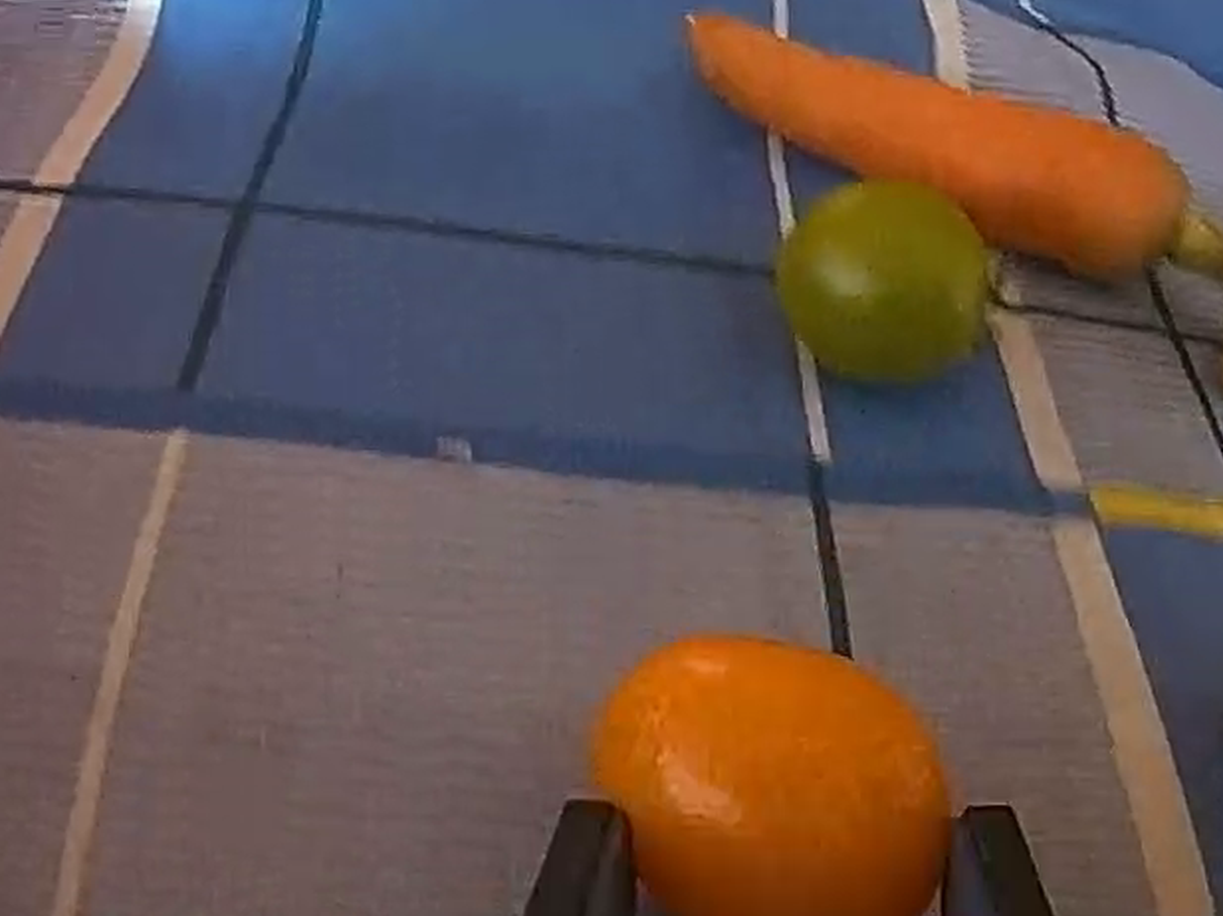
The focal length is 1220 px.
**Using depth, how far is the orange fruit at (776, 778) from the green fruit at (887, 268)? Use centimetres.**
9.4 centimetres.

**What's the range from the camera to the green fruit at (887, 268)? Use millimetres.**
184 millimetres.

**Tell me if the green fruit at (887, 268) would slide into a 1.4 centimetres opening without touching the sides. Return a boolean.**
False

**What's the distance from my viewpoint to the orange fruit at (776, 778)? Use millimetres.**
116 millimetres.

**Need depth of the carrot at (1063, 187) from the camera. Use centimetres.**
21.7 centimetres.

